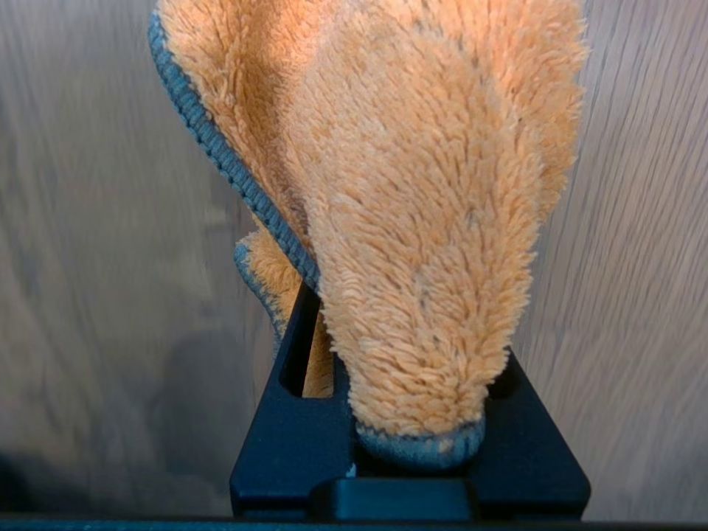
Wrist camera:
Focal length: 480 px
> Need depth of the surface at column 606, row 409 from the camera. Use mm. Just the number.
423
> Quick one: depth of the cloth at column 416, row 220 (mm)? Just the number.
64
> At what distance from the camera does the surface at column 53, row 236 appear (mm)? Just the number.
355
